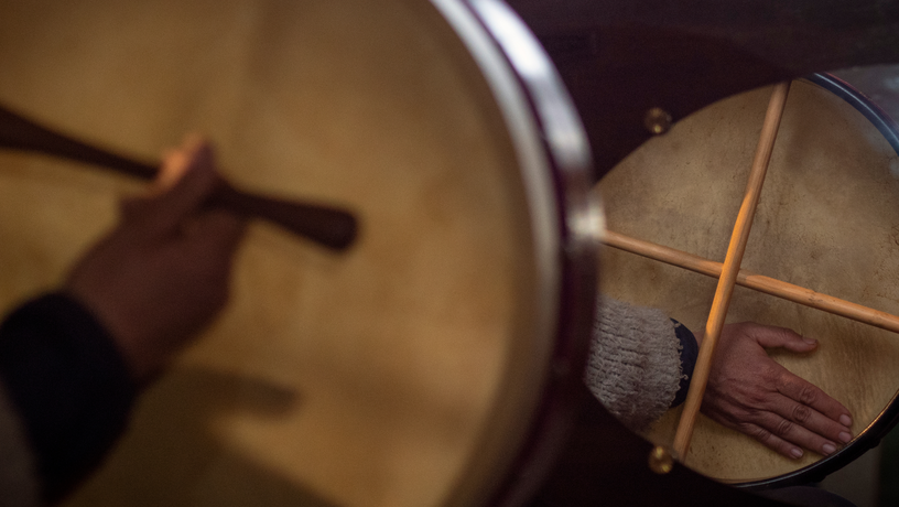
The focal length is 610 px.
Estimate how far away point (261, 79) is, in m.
0.428
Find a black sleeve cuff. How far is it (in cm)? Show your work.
Location: (685, 359)
Edges: (682, 402), (685, 326)
Apparent span = sqrt((685 - 682)**2 + (402 - 326)**2) = 76 px
Actual span ~ 8.5 cm
Depth = focal length * actual span / apparent span = 610 * 8.5 / 76 = 68.2 cm
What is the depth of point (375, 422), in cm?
40.8
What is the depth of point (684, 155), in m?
0.703
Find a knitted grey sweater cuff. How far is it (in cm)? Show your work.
Location: (634, 362)
Edges: (624, 303), (643, 429)
Apparent span = sqrt((643 - 624)**2 + (429 - 303)**2) = 127 px
Actual span ~ 13.5 cm
Depth = focal length * actual span / apparent span = 610 * 13.5 / 127 = 64.8 cm
